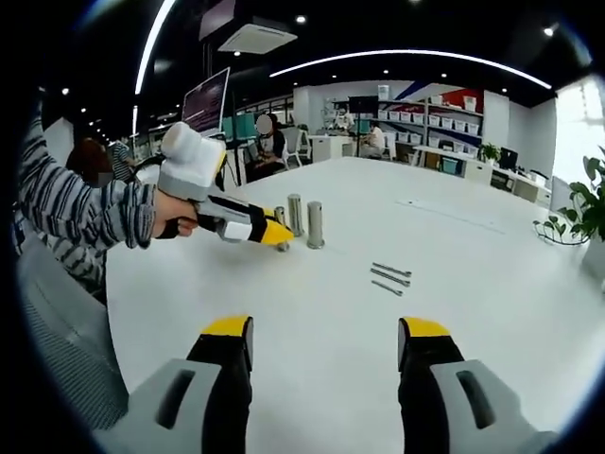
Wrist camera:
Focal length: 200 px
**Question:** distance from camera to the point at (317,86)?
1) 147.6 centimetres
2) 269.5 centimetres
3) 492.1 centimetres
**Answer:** 3)

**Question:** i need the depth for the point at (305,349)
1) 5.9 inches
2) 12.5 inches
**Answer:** 1)

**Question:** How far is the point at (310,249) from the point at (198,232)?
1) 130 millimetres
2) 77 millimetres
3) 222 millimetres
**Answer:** 3)

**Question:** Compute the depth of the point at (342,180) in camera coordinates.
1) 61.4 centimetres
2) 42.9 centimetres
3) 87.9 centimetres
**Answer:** 1)

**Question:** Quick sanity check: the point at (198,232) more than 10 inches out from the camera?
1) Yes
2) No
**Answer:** 1)

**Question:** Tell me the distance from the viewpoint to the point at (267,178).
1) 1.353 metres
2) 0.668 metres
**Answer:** 2)

